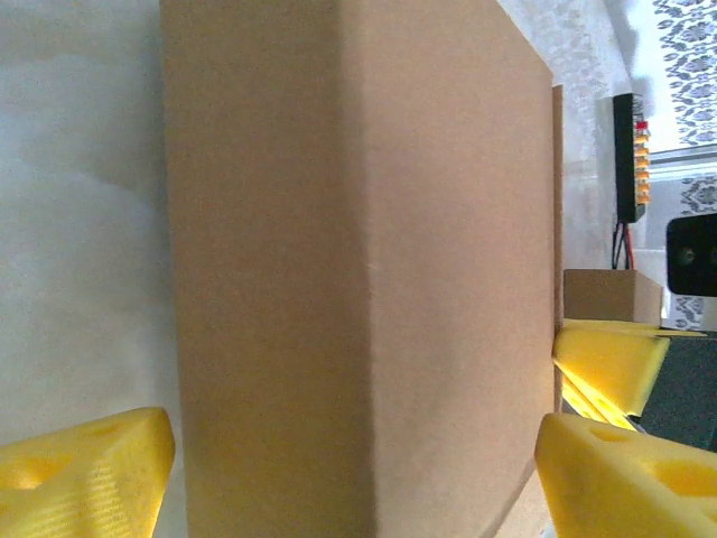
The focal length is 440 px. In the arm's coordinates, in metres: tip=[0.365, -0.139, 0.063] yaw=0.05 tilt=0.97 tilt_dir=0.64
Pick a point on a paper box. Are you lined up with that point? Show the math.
Paper box: pixel (359, 247)
Going straight down, the gripper lands at: (354, 433)
Error right in the picture: about -0.018 m
Error up in the picture: about 0.038 m
Picture right, in the arm's axes = (cos(yaw), sin(yaw)) = (cos(0.05), sin(0.05)) = (0.999, 0.050)
Picture up, in the arm's axes = (-sin(yaw), cos(yaw)) = (-0.050, 0.999)
Move = error right * picture right + error up * picture up = -0.018 * (0.999, 0.050) + 0.038 * (-0.050, 0.999) = (-0.020, 0.037) m
New position = tip + move = (0.365, -0.139) + (-0.020, 0.037) = (0.345, -0.102) m
Length of the move = sqrt((-0.020)^2 + 0.037^2) = 0.042 m
Lined up (within 0.02 m)? 0.042 >= 0.02, so no
